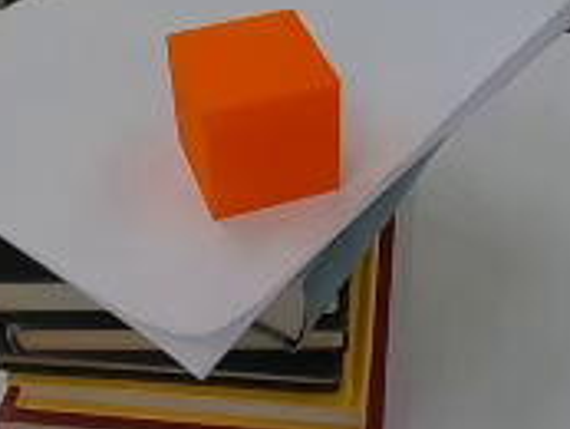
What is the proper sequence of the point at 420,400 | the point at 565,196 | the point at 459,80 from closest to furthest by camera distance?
1. the point at 459,80
2. the point at 420,400
3. the point at 565,196

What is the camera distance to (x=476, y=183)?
62.0 centimetres

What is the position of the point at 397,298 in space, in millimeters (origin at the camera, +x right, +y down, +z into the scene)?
(62, 47, 556)

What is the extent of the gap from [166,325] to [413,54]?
0.172m

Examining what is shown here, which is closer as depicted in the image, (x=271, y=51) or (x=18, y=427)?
(x=271, y=51)

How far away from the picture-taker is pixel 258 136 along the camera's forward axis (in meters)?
0.341

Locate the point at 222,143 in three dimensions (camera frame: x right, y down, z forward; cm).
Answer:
(-2.1, -2.4, 33.7)

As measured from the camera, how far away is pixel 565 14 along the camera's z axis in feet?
1.471

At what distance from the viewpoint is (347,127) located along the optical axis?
1.291ft

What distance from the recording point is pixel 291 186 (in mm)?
359

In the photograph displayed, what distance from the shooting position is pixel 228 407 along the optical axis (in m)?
0.440

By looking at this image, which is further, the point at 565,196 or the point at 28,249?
the point at 565,196

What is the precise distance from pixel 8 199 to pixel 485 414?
262mm

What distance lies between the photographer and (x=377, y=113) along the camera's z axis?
398 millimetres

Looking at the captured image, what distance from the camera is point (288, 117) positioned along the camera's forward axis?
339 millimetres

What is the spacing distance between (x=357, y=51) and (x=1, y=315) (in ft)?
0.614

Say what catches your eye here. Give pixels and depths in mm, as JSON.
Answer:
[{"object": "orange cube", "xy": [252, 110], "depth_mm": 333}]

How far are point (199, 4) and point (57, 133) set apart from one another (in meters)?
0.106
